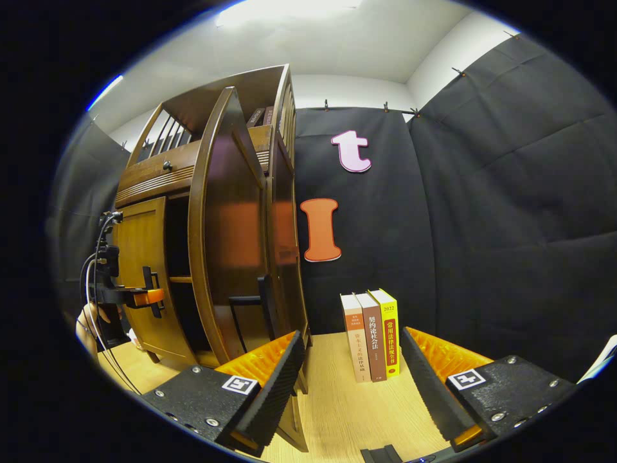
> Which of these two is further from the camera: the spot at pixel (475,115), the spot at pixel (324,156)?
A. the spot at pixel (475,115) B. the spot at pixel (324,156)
B
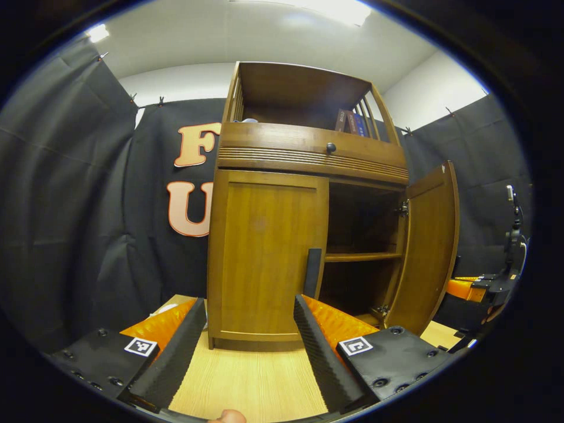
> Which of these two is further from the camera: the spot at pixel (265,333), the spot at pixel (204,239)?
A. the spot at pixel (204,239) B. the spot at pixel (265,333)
A
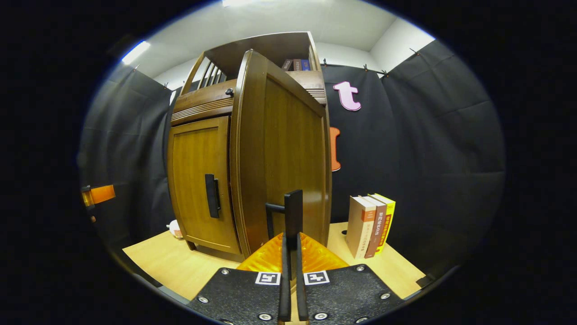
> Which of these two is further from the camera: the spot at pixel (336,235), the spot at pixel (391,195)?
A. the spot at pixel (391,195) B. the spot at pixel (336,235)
A
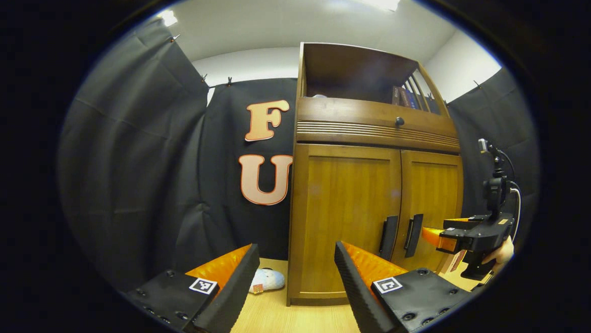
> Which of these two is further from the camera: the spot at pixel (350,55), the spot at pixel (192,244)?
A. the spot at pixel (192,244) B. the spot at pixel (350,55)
A
